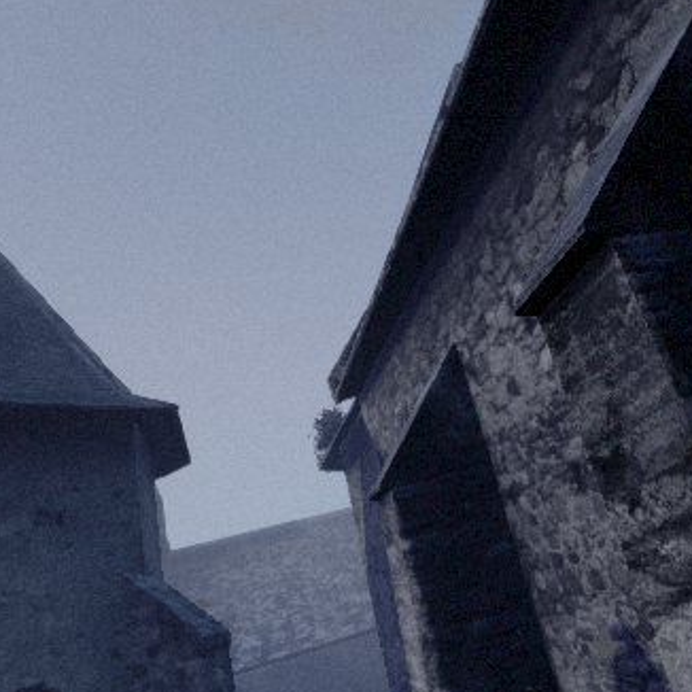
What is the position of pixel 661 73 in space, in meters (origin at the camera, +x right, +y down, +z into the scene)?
(1.25, -1.08, 2.45)

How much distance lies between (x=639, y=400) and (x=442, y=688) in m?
4.29

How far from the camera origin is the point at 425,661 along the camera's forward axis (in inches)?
225

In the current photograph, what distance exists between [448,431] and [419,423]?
286 millimetres

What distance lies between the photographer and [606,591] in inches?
185

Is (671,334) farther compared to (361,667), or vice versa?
(361,667)

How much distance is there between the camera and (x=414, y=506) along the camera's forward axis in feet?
20.0

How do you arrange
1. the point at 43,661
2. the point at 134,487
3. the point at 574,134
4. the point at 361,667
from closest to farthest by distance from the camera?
the point at 574,134 → the point at 43,661 → the point at 134,487 → the point at 361,667

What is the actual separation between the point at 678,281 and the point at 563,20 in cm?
256

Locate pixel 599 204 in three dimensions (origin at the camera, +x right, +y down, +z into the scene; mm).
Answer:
(846, -470, 2130)

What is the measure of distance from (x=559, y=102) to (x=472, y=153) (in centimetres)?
127

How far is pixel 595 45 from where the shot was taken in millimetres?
3621

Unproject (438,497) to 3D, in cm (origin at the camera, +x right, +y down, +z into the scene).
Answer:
(85, 128, 615)

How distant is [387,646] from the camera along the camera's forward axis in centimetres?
1518

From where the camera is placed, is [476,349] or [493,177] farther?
[476,349]

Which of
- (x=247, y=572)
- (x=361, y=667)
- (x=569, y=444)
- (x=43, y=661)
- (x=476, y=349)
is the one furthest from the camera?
(x=247, y=572)

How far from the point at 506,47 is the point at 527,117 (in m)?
0.55

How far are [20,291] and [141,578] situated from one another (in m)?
5.46

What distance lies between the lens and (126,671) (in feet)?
32.0

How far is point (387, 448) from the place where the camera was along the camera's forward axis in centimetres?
1000

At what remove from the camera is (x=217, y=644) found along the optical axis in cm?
985

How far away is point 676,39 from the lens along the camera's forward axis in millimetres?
2679

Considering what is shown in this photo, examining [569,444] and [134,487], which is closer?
[569,444]
